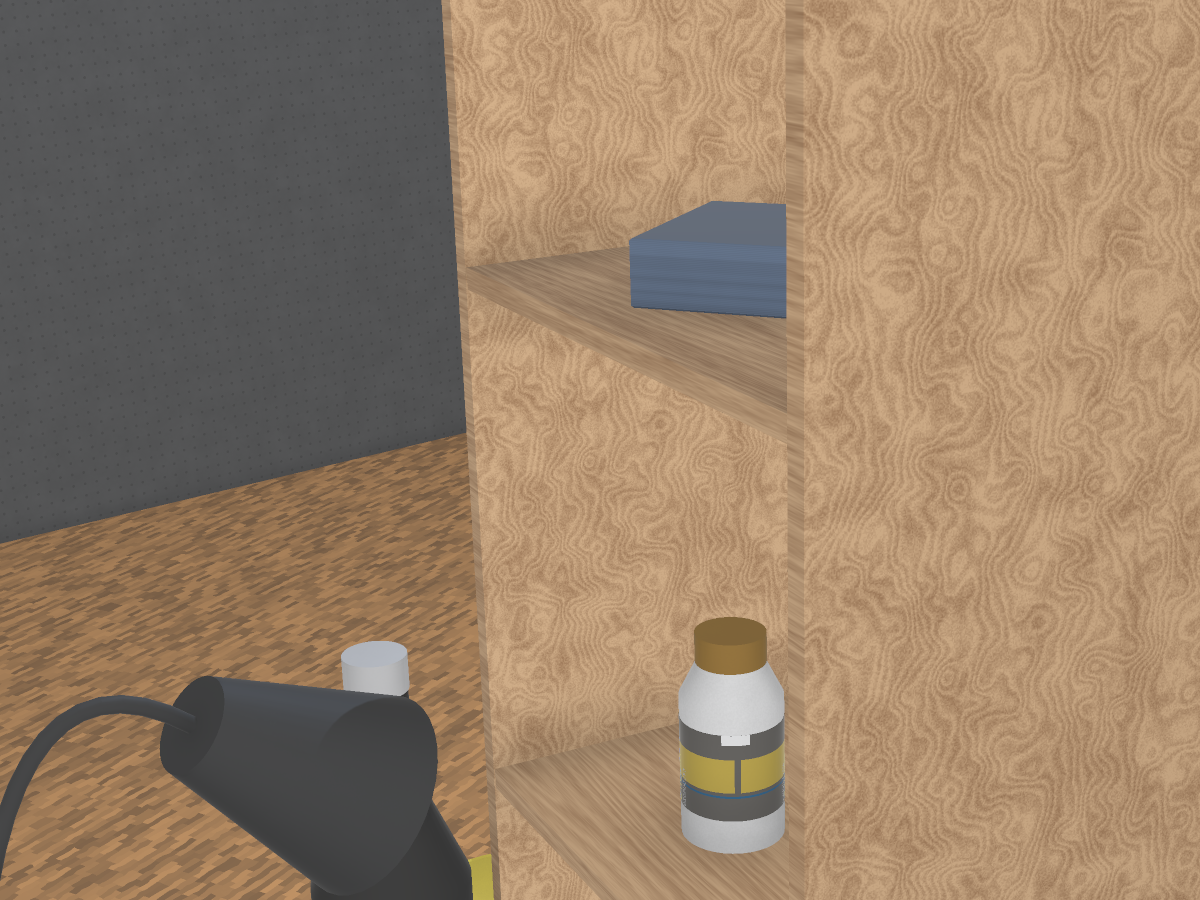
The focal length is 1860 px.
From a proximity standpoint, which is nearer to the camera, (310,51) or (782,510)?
(782,510)

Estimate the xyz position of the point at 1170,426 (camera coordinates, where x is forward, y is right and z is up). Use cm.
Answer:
(62.0, 19.0, 0.8)

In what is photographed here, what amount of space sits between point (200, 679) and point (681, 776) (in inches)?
8.06

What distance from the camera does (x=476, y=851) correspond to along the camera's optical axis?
2.52 meters

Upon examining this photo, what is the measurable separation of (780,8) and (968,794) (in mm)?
370

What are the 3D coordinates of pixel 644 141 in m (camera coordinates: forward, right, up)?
(0.809, 0.019, 0.134)

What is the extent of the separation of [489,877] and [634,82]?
57.9cm

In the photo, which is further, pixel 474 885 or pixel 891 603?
pixel 474 885

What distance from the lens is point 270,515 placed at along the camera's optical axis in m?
3.87

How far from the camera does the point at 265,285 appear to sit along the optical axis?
3.99 meters

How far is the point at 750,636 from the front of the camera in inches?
30.11

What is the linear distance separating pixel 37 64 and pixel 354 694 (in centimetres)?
311.6

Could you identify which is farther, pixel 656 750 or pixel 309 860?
pixel 656 750

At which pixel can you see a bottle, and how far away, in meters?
[732,740], 0.762 meters

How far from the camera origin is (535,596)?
2.767ft

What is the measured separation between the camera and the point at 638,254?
69.7cm

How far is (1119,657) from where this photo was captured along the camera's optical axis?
2.092 ft

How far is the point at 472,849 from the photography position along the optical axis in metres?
2.53
